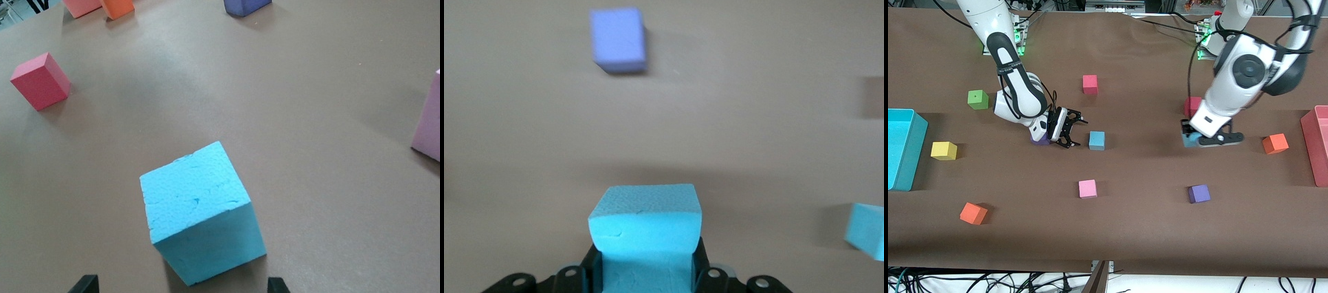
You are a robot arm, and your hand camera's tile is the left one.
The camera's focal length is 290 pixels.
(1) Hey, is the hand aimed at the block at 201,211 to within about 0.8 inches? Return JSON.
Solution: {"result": false}
